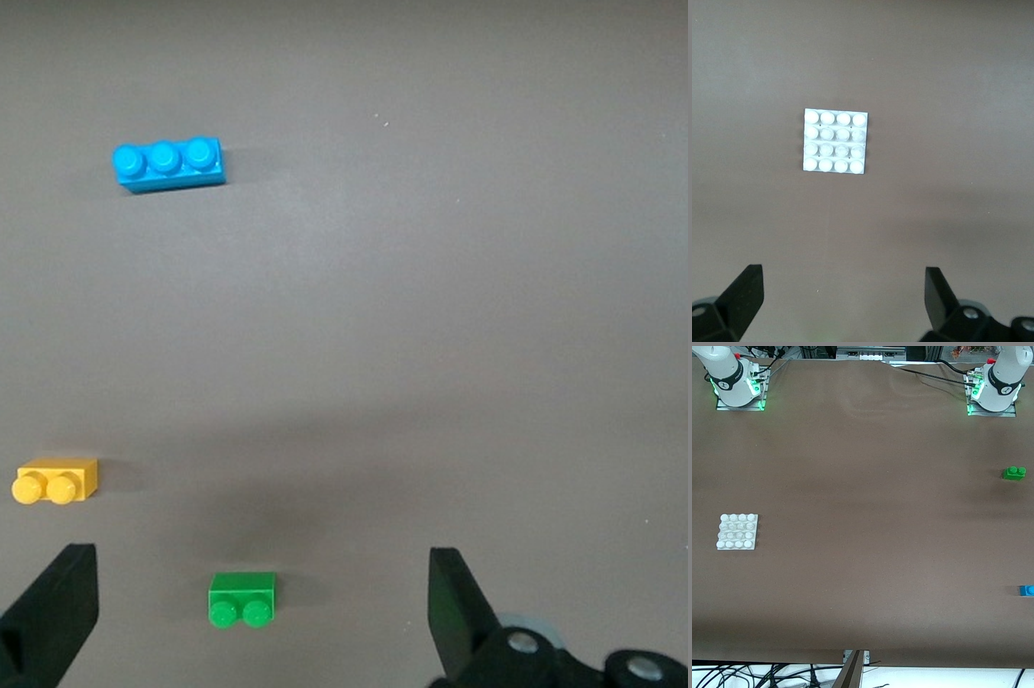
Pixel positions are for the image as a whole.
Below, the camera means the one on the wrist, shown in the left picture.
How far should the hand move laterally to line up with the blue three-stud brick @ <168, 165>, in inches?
About 4.2 in to the left.
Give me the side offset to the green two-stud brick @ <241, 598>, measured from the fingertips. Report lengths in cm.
Roughly 4.8 cm to the left for the green two-stud brick @ <241, 598>.
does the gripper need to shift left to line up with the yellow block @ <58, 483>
Yes
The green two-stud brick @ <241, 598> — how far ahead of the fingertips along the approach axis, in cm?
35.0 cm.
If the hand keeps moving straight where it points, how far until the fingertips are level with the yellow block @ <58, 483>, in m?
0.337 m.
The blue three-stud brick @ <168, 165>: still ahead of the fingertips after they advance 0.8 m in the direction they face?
No
